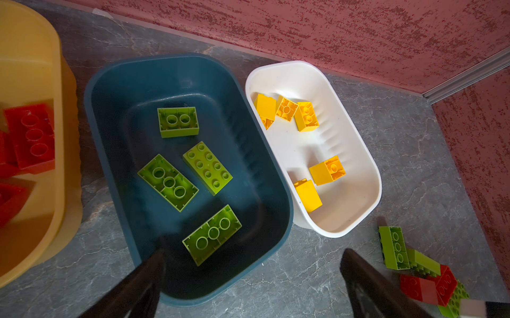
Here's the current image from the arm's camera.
Looking from the gripper camera, is the lime square brick seen at column 200, row 160 or the long lime green brick seen at column 209, row 236 the one closer to the fingertips? Answer: long lime green brick
For reaching the long lime green brick seen at column 209, row 236, does the dark teal plastic tub seen at column 139, row 85 go up or down in the picture? Answer: down
If the gripper heads right from where it is now, is it moving toward the dark teal plastic tub seen at column 139, row 85? Answer yes or no. Answer: No
Would a 12 cm forward shift leave the gripper's fingertips beyond the dark teal plastic tub seen at column 139, row 85? Answer yes or no. Answer: No
